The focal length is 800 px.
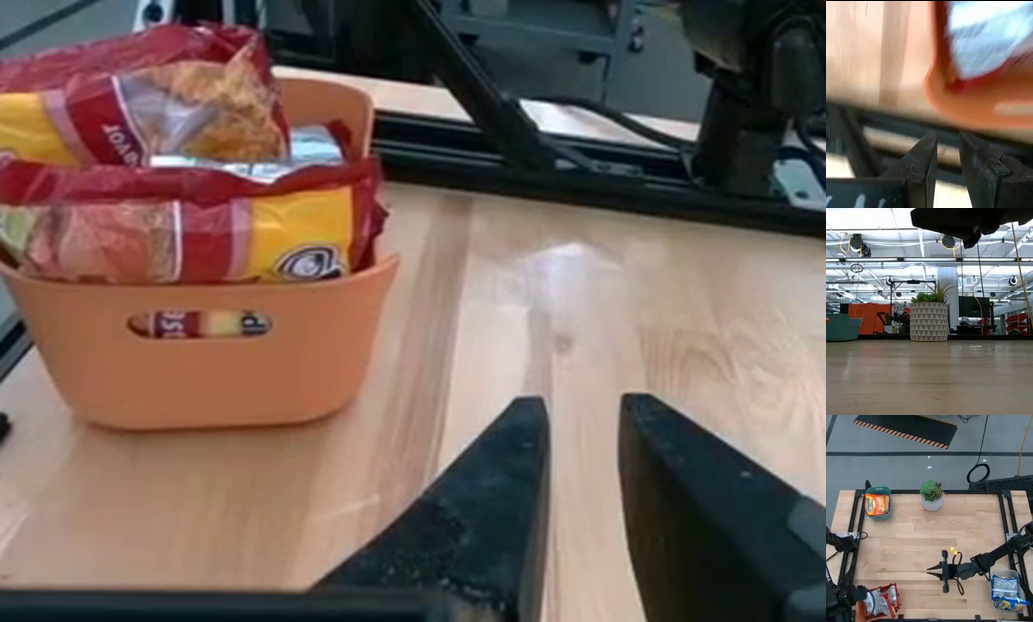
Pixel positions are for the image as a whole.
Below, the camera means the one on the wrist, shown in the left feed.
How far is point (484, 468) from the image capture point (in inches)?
3.16

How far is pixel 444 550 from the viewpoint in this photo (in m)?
0.06

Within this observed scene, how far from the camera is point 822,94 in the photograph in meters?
0.45

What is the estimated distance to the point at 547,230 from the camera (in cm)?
48.3

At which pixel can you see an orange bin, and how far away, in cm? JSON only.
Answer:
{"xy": [192, 345], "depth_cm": 28.3}

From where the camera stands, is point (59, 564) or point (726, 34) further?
point (726, 34)

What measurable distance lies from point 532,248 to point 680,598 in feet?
1.29

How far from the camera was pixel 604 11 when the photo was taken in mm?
2870

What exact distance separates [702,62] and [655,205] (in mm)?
94

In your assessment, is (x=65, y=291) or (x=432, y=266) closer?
(x=65, y=291)

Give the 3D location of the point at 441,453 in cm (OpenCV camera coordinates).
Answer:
(1.3, 5.7, 32.3)

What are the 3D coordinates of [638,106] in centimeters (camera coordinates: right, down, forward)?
(83.0, -74.6, 280.9)

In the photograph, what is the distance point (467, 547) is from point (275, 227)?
0.18 meters

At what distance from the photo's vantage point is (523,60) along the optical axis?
3.10 metres

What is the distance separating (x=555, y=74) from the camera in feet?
9.90

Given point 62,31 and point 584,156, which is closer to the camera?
point 584,156

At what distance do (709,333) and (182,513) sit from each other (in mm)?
269

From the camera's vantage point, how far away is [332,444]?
32.6 cm
